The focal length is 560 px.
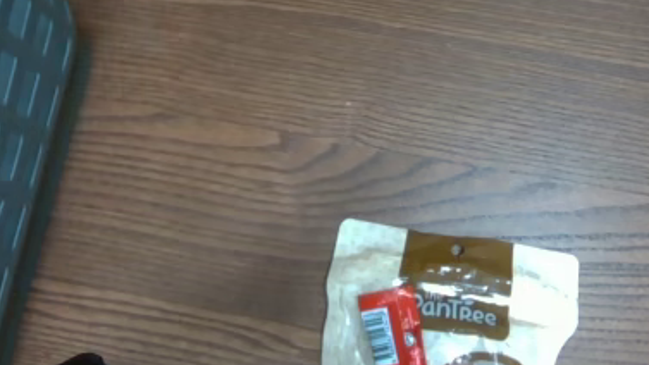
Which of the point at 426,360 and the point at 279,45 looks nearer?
the point at 426,360

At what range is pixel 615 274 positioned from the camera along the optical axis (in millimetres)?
341

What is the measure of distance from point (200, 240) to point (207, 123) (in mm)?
80

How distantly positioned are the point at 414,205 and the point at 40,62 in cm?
23.4

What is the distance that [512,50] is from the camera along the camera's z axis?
14.86 inches

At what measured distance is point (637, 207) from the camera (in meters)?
0.35

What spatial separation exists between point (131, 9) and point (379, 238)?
240 millimetres

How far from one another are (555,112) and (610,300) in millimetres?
130

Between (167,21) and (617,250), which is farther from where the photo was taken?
(167,21)

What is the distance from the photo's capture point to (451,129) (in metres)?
0.37

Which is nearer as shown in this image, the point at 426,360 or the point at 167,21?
the point at 426,360

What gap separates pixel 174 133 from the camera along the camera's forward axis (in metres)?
0.40

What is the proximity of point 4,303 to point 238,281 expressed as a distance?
130 millimetres

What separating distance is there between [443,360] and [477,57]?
0.20 meters

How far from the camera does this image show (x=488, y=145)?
367 mm

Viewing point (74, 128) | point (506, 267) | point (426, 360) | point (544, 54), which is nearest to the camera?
point (426, 360)

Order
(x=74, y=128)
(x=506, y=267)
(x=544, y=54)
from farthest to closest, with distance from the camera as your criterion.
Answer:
(x=74, y=128) > (x=544, y=54) > (x=506, y=267)

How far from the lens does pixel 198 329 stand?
369 millimetres

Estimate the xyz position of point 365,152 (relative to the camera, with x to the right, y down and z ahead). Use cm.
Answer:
(2.9, -2.0, 37.7)

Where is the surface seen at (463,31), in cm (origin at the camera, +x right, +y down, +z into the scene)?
(9.8, -10.6, 38.4)

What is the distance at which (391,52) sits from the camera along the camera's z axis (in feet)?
1.27

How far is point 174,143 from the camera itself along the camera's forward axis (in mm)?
395

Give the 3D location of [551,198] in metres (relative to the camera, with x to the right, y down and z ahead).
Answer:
(0.151, 0.011, 0.355)
